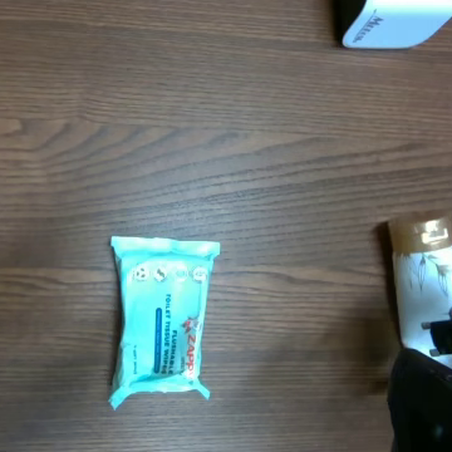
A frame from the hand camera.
Operator: How far must the jaws travel forward to reach the level of the blue packet seen at (162, 264)?
[a] 20.4 centimetres [b] 42.3 centimetres [c] 9.8 centimetres [d] 87.8 centimetres
Robot: a
